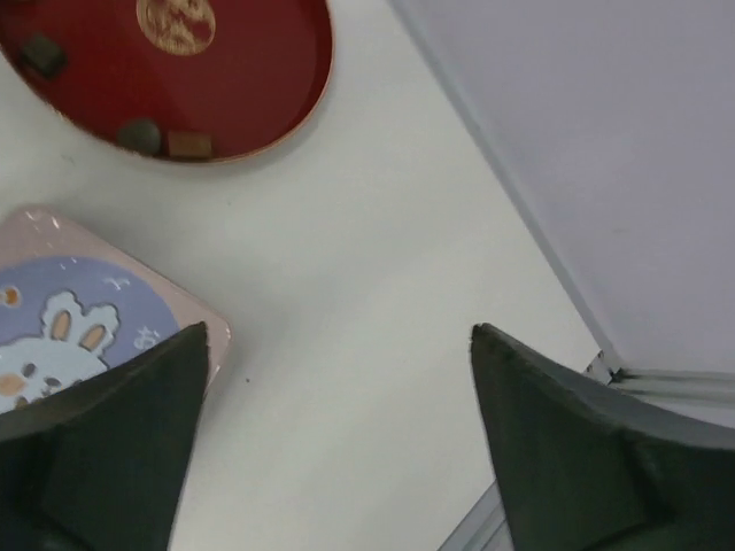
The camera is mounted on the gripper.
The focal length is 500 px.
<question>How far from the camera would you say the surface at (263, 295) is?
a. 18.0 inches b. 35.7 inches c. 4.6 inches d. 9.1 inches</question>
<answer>a.</answer>
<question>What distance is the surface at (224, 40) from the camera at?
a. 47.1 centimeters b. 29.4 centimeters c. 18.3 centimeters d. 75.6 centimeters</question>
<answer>a.</answer>
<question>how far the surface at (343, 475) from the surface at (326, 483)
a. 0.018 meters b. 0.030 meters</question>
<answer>a.</answer>
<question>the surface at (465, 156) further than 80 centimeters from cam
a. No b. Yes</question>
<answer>a.</answer>
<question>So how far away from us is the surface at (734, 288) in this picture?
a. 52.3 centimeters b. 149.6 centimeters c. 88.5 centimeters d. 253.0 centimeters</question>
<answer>a.</answer>
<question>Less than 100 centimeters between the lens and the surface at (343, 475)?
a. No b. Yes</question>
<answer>b.</answer>
